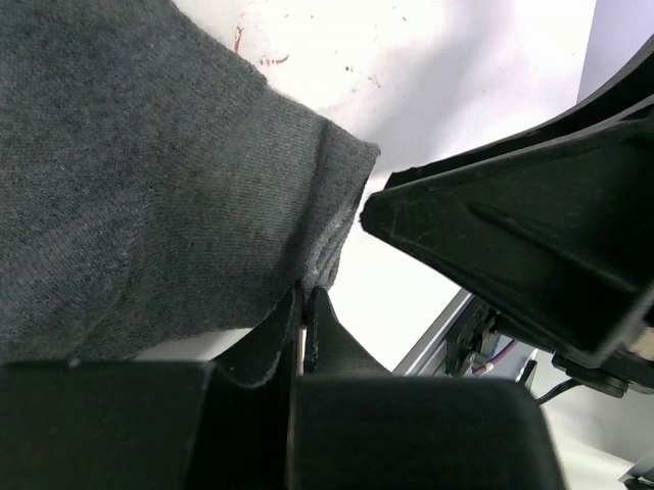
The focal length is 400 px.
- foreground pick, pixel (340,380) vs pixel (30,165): Pixel (340,380)
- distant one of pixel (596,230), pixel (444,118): Pixel (444,118)
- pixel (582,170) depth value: 11.0 centimetres
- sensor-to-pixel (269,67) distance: 13.6 centimetres
